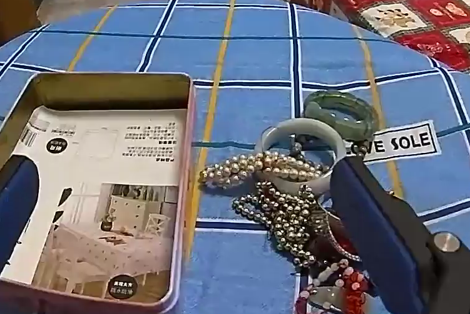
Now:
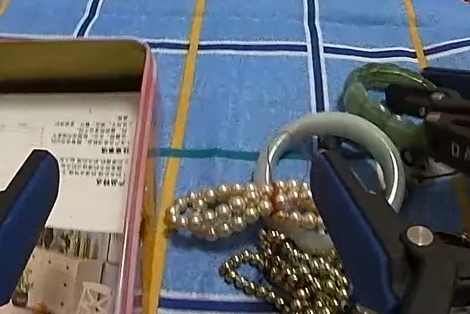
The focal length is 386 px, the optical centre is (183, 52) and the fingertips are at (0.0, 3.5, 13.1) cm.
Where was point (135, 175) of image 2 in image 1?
[183, 155]
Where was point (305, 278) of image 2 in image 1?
[282, 205]
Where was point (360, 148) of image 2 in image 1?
[322, 142]
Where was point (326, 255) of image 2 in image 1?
[296, 193]
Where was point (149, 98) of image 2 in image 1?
[192, 112]
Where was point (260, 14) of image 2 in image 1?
[260, 63]
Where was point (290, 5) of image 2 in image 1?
[282, 57]
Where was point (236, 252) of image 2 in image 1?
[242, 195]
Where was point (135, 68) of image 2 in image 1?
[182, 94]
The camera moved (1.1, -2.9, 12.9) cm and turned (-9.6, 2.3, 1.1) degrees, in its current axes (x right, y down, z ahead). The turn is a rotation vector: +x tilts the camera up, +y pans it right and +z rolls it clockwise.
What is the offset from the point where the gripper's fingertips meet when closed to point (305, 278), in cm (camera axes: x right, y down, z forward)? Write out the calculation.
Match in image 1: (282, 205)
Lens distortion: too large to triangulate
Depth by eye ≈ 13.0 cm
Right of the camera ≈ 4.9 cm
Down from the camera ≈ 9.1 cm
Offset = (right, down, depth) - fingertips = (4.9, 9.1, 13.0) - (0.0, 3.5, 13.1) = (4.9, 5.6, -0.1) cm
Between the fingers? no
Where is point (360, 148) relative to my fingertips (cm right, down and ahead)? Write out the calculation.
Match in image 1: (322, 142)
Lens distortion: significant, but it mostly cancels in the depth
Without the rotation = (322, 142) rotated by (9.6, -2.3, -1.1) degrees = (303, 73)
Parallax in y = 73 - 148 = -75 px
Pixels from centre = 73 - 52 = 21 px
Depth = (focal length · move down - pixels from centre · move ahead) / parallax = (386 · (-2.9) - 21 · 12.9) / (-75) = (-1119.4 - 270.9) / (-75) = -1390.3 / (-75) = 18.5 cm
Right of the camera ≈ 9.4 cm
Down from the camera ≈ 5.1 cm
Offset = (right, down, depth) - fingertips = (9.4, 5.1, 18.5) - (0.0, 3.5, 13.1) = (9.4, 1.6, 5.4) cm
Between the fingers? no
